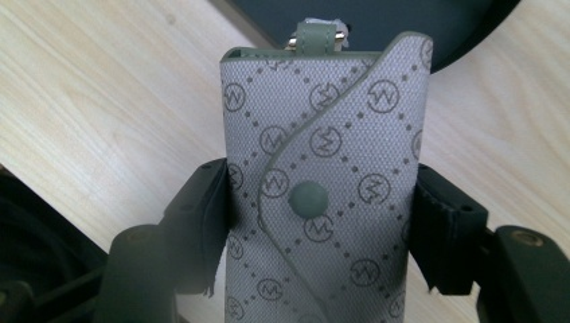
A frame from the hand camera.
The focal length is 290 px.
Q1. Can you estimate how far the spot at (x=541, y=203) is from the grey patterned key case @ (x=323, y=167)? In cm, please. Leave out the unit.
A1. 19.3

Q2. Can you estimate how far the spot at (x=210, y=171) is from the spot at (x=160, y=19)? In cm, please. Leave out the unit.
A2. 14.0

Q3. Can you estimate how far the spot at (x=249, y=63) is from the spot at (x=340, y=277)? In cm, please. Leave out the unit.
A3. 6.1

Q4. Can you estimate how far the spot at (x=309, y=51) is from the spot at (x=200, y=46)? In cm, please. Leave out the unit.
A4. 12.4

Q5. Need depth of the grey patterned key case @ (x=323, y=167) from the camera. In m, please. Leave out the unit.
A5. 0.074

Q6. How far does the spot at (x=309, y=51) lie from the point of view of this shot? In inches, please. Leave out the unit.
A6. 3.1

